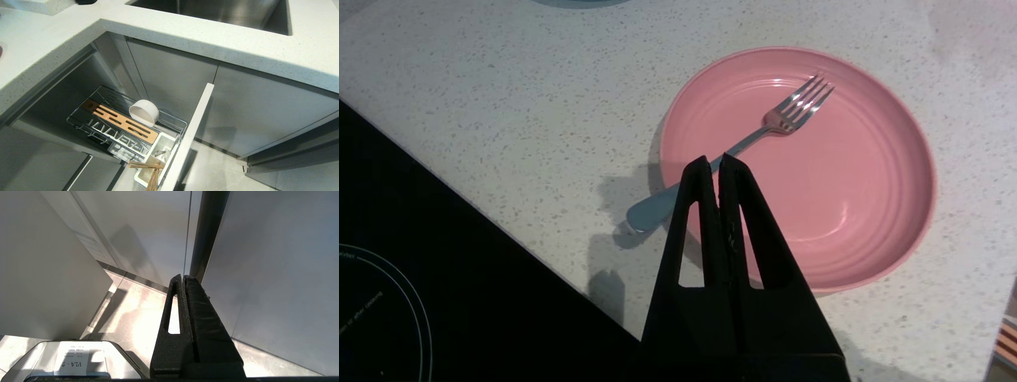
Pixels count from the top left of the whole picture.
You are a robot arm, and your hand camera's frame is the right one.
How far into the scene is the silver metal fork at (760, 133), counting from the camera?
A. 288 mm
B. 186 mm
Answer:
A
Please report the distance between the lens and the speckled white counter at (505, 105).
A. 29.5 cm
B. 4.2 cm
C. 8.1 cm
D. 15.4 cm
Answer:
A
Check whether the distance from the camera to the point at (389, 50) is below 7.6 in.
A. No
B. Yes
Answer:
A
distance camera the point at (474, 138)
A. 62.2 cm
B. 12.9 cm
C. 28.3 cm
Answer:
C
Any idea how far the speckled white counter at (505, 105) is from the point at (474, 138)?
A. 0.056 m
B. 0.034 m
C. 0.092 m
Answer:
B
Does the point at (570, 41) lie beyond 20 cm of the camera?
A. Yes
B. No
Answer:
A
